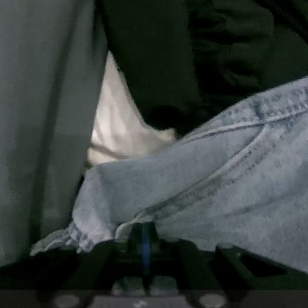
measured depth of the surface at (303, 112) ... 11.8 cm.
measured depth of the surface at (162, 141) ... 16.9 cm.
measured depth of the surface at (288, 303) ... 5.0 cm.
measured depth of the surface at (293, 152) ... 11.5 cm.
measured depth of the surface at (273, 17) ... 14.7 cm.
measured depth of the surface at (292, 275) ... 6.5 cm.
